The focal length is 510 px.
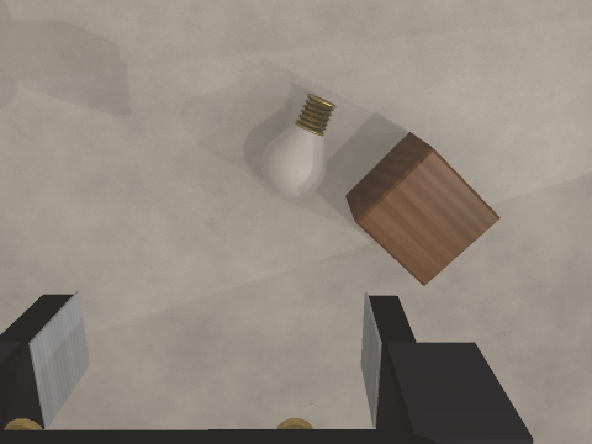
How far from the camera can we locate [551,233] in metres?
0.31

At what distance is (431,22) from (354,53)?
0.142ft

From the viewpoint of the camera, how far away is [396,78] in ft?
0.91

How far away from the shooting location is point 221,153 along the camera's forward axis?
29.1 centimetres

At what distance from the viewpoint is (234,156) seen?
0.955 feet

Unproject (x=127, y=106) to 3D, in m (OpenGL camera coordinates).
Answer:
(-0.093, 0.064, -0.282)

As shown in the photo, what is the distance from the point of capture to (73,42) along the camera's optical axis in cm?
27.1

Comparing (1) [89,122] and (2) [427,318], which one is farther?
(2) [427,318]

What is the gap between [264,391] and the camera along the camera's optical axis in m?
0.34

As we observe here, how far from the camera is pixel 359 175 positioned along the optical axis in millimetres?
295

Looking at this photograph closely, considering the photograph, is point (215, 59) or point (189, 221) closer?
point (215, 59)

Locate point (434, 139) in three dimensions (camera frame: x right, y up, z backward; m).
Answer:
(0.080, 0.047, -0.289)

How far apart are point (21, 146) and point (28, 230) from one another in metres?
0.05

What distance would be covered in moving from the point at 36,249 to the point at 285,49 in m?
0.19

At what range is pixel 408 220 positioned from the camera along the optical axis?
249 millimetres

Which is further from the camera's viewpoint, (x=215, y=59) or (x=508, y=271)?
(x=508, y=271)

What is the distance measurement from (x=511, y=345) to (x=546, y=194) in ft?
0.34
